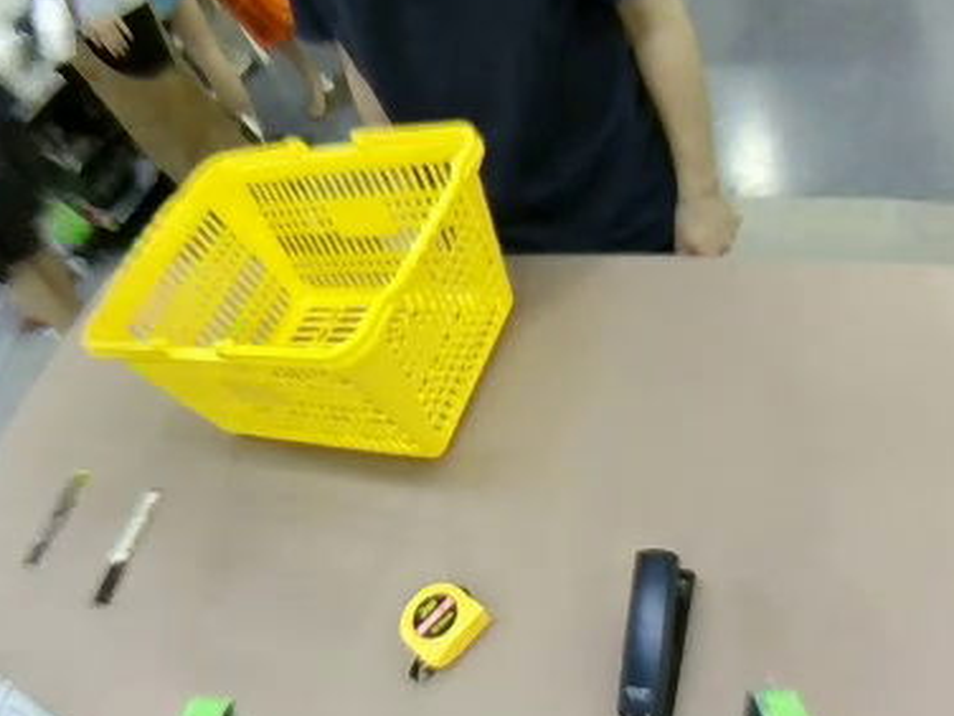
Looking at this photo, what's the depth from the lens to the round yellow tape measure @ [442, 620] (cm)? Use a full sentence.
The camera is separated from the round yellow tape measure @ [442, 620] by 68.1 centimeters.
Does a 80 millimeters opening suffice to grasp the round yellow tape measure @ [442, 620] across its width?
Yes
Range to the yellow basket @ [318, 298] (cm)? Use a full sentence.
In camera coordinates, the yellow basket @ [318, 298] has a depth of 100.4 centimeters.
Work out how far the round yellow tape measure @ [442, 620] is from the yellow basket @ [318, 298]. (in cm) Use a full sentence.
The straight-line distance between the round yellow tape measure @ [442, 620] and the yellow basket @ [318, 298] is 45.9 centimeters.
